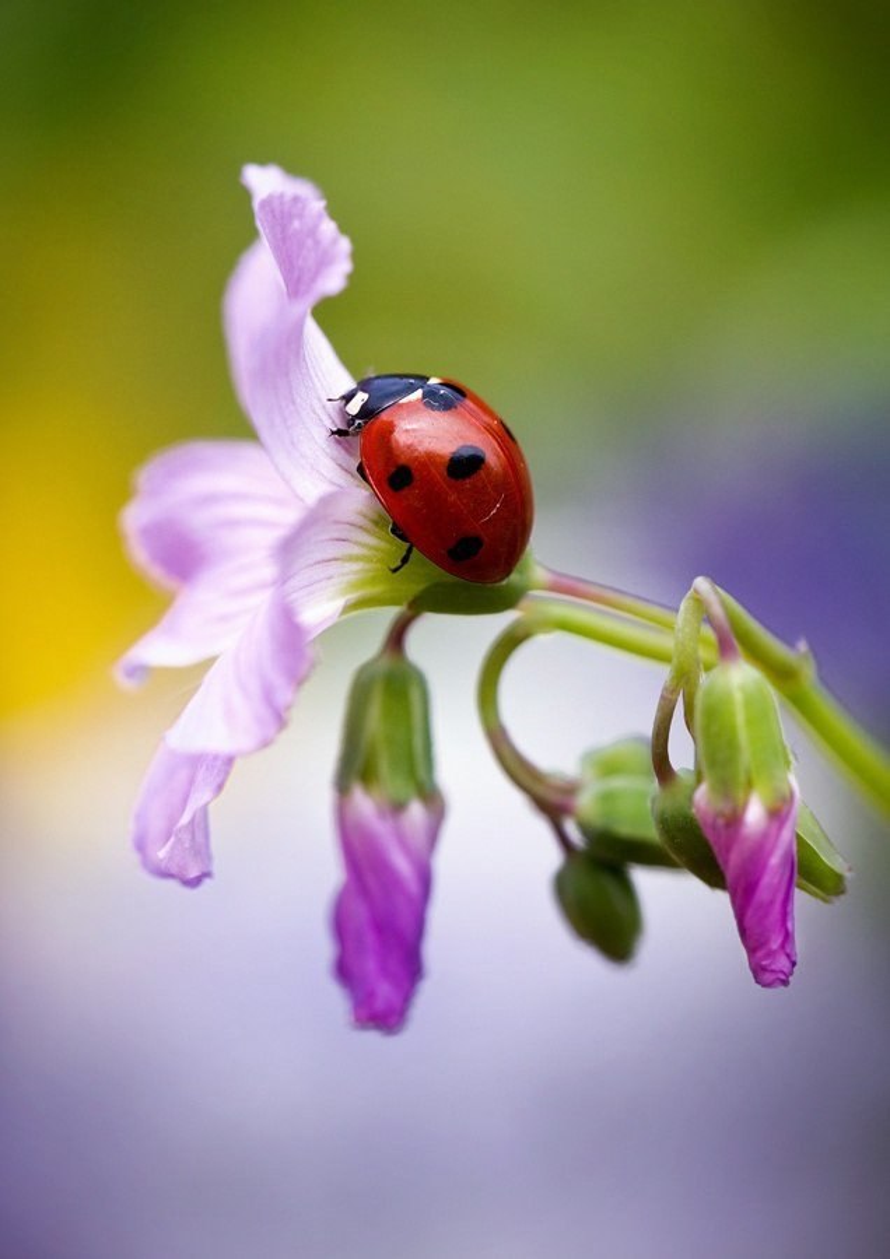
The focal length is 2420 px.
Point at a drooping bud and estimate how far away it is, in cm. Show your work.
Location: (385, 838)
Edges: (379, 1026), (391, 651)
Size in the image = √((391 − 379)² + (1026 − 651)²) = 375 px
True size ≈ 1.1 cm
Depth = focal length × true size ÷ size in the image = 2420 × 1.1 ÷ 375 = 7.1 cm
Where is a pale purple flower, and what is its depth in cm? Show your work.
Location: (253, 530)
Edges: (192, 883), (315, 189)
Size in the image = √((315 − 192)² + (883 − 189)²) = 705 px
True size ≈ 2.0 cm
Depth = focal length × true size ÷ size in the image = 2420 × 2.0 ÷ 705 = 6.9 cm
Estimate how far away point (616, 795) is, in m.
0.07
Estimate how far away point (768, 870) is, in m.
0.06
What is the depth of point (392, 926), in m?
0.07
